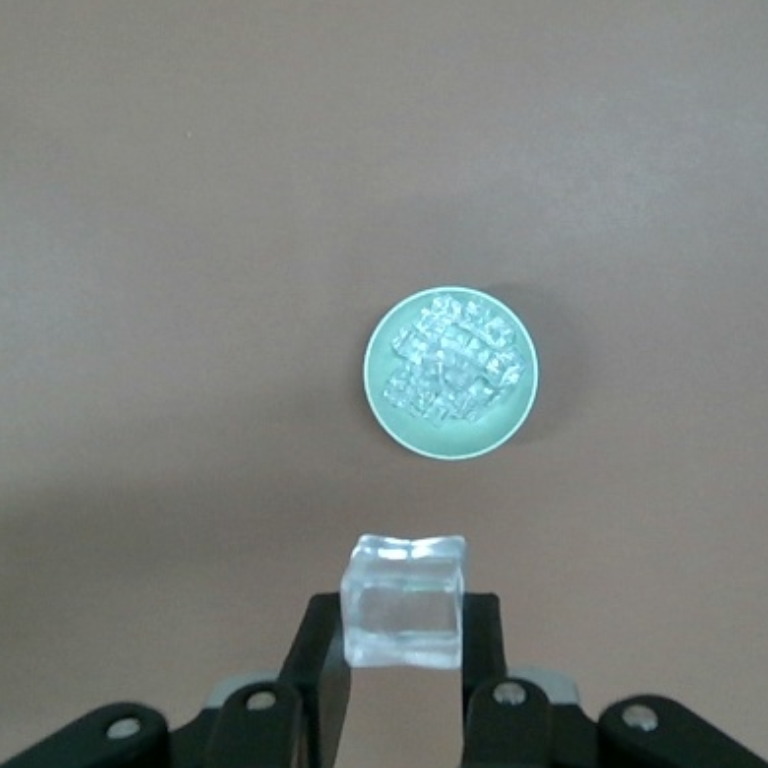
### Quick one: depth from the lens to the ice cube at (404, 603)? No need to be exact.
6 in or so.

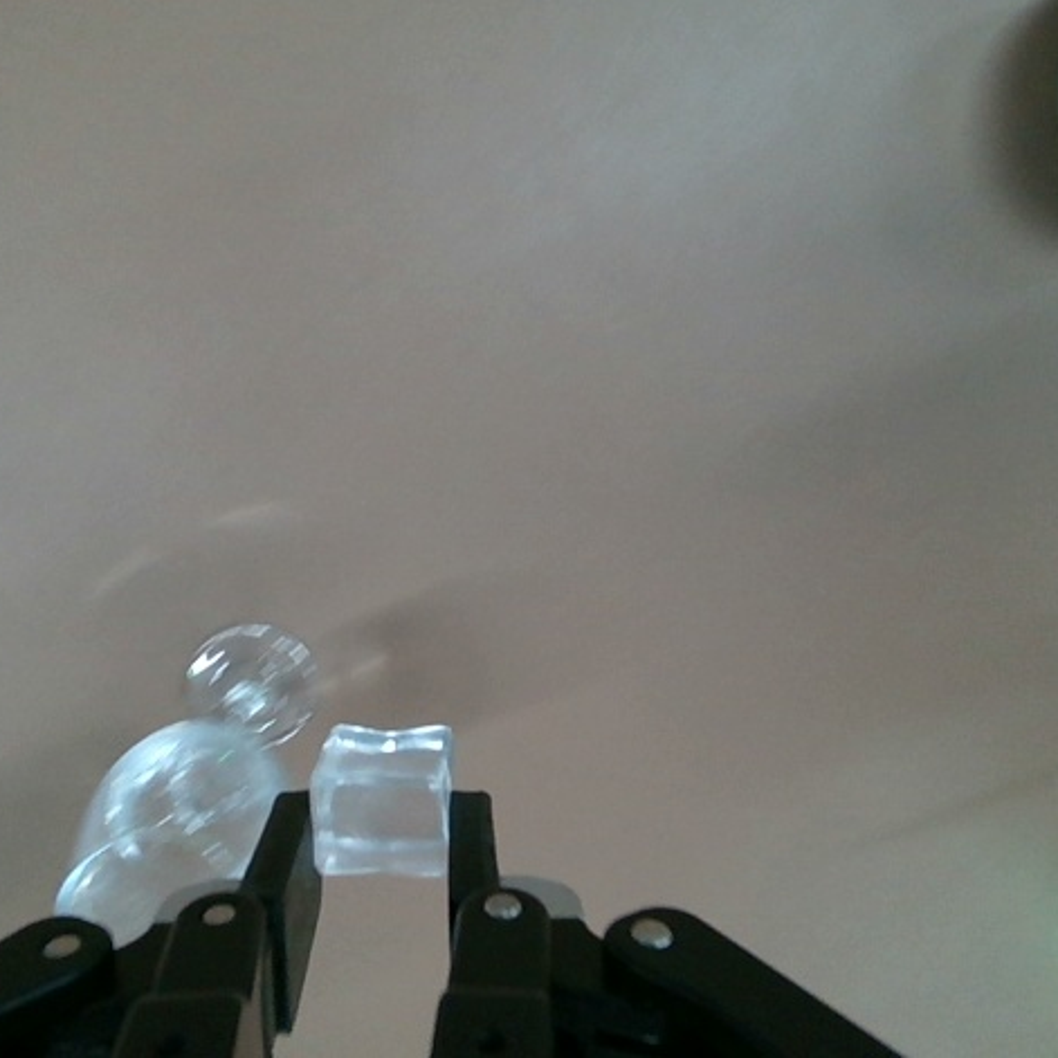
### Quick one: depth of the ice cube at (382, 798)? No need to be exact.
6 in or so.

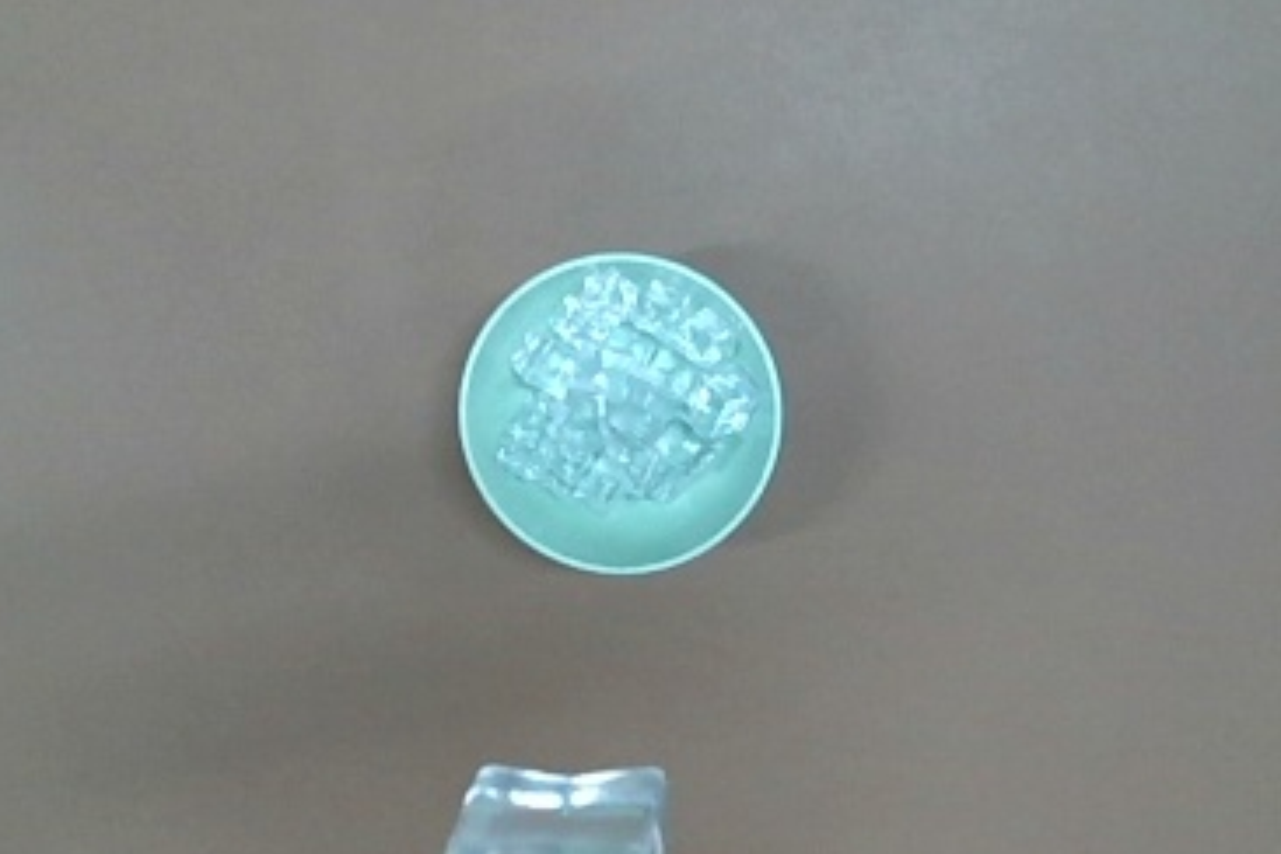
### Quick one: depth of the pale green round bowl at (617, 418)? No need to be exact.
23 in or so.

